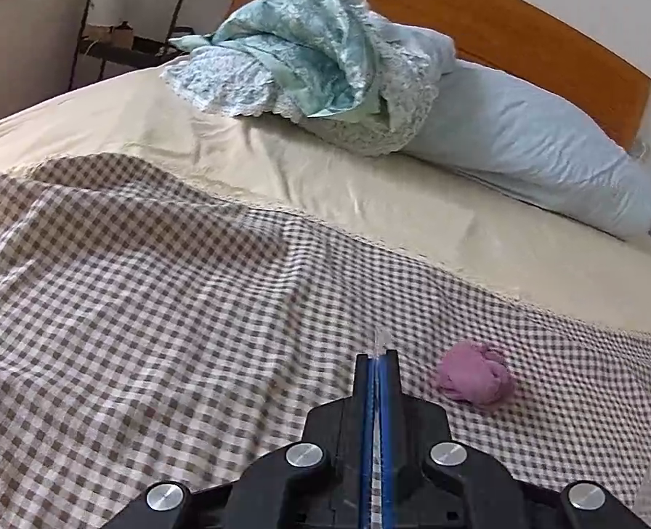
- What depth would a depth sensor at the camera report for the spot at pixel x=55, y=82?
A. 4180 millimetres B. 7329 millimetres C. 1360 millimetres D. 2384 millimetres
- C
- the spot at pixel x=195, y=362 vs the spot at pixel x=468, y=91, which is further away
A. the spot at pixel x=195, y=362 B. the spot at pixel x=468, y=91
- B
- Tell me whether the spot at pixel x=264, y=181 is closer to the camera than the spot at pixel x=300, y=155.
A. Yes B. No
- A
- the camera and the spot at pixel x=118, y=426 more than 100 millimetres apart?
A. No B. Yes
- B
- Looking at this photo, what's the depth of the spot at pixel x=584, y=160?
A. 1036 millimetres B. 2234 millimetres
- A
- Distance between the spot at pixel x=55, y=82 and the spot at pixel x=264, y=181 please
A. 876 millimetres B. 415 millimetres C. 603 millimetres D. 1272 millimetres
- D
